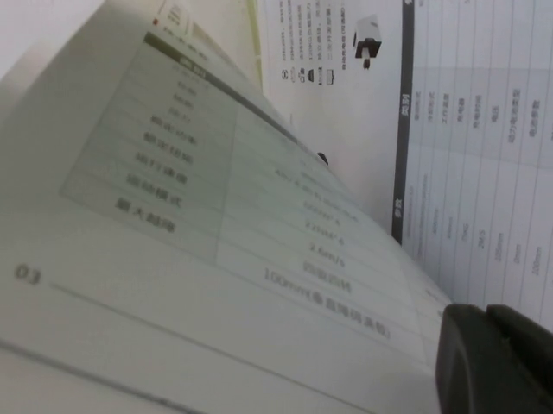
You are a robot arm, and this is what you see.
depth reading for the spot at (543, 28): 19.1 cm
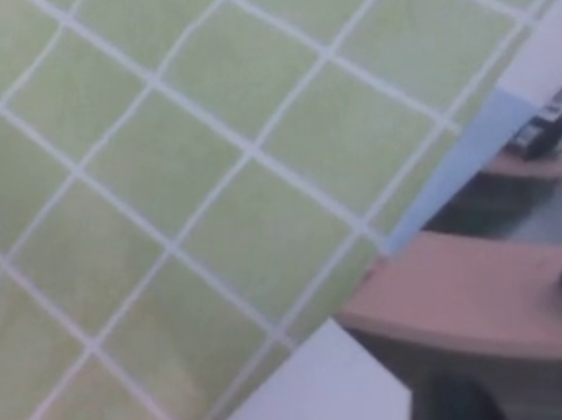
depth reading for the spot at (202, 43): 38.3 cm
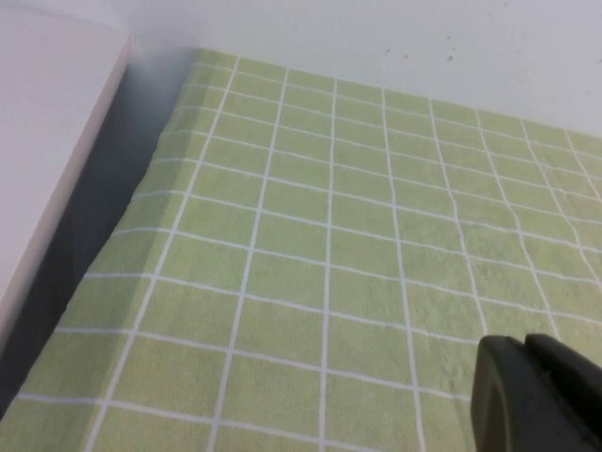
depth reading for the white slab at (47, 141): 40.1 cm
